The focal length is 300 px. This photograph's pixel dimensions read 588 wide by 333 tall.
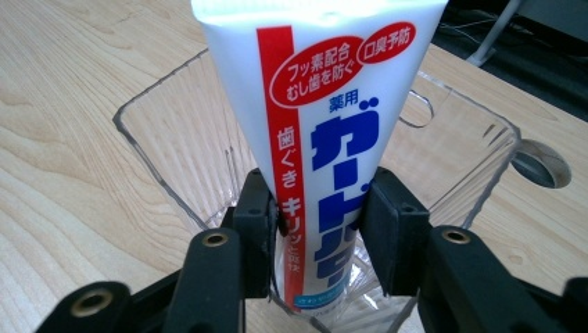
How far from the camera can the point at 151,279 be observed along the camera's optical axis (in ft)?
0.567

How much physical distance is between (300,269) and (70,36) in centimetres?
33.4

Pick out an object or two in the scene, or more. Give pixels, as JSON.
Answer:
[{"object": "clear container", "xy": [174, 132]}]

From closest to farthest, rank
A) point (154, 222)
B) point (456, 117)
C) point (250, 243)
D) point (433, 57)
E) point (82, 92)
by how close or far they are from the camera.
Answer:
1. point (250, 243)
2. point (456, 117)
3. point (154, 222)
4. point (82, 92)
5. point (433, 57)

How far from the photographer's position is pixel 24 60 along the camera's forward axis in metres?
0.268

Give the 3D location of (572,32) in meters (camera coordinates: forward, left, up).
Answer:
(1.170, -1.084, 0.520)

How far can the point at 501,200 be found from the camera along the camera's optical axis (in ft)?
0.734

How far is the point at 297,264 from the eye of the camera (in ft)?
0.314

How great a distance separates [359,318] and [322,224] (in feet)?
0.366

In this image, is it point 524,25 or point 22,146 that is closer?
point 22,146

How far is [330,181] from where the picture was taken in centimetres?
7.7

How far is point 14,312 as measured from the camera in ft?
0.521

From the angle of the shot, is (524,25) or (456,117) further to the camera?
(524,25)

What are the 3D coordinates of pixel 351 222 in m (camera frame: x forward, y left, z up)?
(0.091, -0.017, -0.017)

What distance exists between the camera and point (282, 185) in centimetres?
7.5

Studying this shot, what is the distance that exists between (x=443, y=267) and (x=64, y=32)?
379 millimetres

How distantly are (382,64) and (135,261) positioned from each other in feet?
0.590

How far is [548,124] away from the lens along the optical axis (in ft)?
0.905
